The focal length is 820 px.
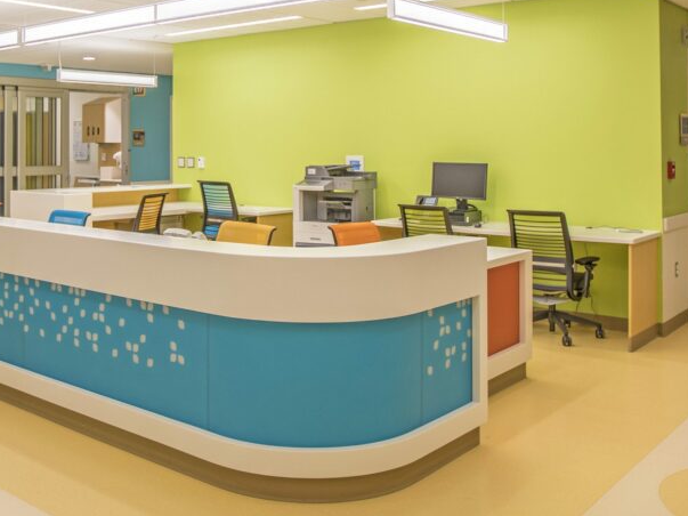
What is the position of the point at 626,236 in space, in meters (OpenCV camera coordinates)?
(2.21, -0.17, 6.32)

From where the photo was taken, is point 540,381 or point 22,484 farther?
point 540,381

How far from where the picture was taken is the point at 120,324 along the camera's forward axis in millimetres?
4198

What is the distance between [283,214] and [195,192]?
1734mm

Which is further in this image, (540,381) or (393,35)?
(393,35)

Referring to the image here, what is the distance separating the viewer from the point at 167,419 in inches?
155

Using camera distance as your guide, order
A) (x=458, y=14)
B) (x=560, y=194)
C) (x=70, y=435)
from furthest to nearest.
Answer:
(x=560, y=194)
(x=458, y=14)
(x=70, y=435)

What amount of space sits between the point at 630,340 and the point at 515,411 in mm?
1947

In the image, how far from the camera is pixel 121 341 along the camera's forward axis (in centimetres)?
420

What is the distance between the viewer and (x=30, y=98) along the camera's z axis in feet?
39.8

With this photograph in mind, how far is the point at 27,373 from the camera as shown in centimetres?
475

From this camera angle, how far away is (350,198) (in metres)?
8.12

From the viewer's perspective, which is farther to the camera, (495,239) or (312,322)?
(495,239)

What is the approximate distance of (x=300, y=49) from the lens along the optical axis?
29.6 feet

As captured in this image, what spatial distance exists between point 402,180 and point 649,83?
2.62m

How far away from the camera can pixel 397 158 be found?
829 centimetres

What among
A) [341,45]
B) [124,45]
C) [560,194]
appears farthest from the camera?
[124,45]

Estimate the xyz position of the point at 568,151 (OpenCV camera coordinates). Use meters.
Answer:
(1.98, -0.94, 7.10)

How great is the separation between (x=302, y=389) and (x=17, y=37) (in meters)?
4.52

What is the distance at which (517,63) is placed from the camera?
24.0ft

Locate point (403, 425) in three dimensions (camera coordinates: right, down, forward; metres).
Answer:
(0.27, 0.75, 3.68)

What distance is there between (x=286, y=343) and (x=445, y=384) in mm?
891

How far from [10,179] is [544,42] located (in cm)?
819
